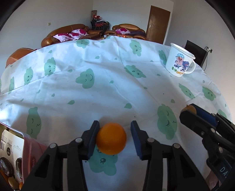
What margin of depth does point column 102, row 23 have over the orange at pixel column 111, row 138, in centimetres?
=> 259.6 cm.
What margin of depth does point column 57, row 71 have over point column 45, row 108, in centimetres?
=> 7.3 cm.
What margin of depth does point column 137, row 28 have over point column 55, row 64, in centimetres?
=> 246.5 cm.
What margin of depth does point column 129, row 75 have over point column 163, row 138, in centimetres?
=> 9.0 cm.
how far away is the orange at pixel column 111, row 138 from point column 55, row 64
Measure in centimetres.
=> 25.4 cm.
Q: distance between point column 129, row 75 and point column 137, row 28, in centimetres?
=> 384.1 cm.
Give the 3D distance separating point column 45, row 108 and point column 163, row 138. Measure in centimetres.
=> 21.3 cm.
